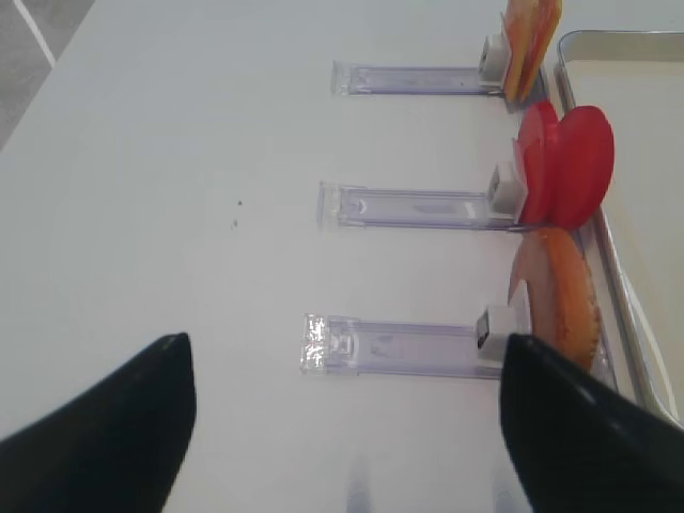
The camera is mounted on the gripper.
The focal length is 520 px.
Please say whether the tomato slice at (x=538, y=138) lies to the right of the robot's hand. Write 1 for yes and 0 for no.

1

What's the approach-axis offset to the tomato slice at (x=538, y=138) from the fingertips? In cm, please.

23.2 cm

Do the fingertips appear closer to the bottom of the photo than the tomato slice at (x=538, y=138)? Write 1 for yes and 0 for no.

1

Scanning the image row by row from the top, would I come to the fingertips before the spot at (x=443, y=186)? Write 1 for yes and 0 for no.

0

